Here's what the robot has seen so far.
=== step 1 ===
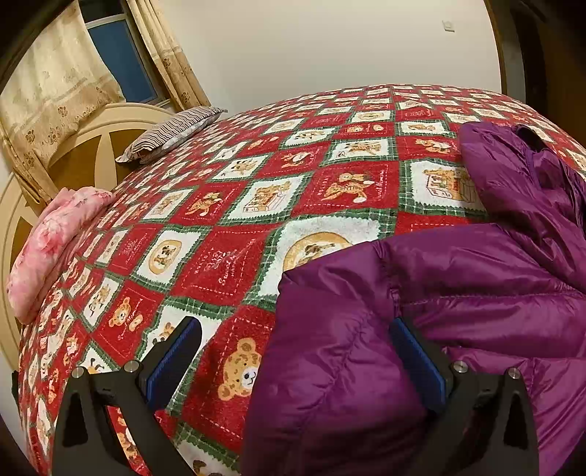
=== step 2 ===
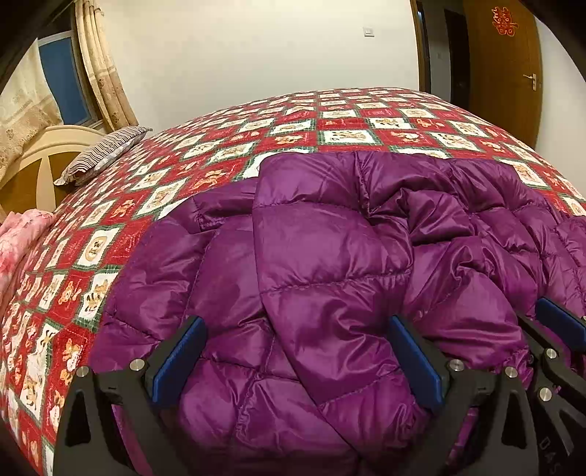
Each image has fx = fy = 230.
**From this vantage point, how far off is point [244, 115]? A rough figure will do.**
Approximately 62 cm.

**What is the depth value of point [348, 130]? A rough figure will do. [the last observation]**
Approximately 34 cm.

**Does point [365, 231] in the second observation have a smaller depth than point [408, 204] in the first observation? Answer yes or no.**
Yes.

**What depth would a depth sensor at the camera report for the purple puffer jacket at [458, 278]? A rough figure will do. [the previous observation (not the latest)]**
Approximately 9 cm.

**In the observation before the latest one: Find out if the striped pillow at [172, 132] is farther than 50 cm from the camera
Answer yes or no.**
Yes.

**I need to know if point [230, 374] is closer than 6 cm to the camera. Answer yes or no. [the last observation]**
No.

